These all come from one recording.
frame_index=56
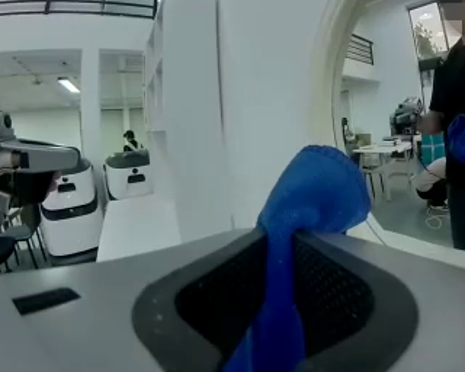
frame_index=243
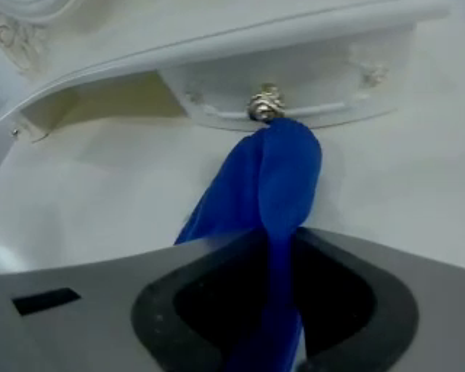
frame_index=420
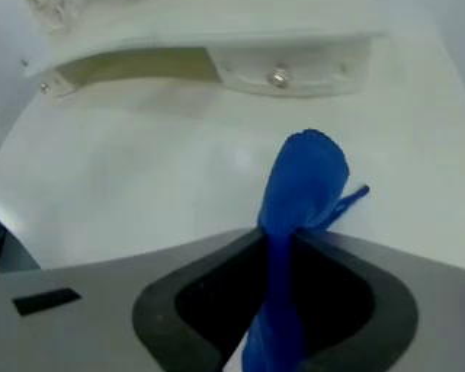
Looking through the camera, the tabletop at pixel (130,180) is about 27 centimeters away.
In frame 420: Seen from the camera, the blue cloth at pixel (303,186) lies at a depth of 11 centimeters.
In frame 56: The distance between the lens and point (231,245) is 10 centimeters.
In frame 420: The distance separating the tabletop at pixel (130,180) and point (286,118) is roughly 20 centimeters.
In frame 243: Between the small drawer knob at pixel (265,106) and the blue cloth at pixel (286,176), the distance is 4 centimeters.
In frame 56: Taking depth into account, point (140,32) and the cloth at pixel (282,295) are 341 centimeters apart.
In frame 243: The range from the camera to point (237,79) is 12 centimeters.
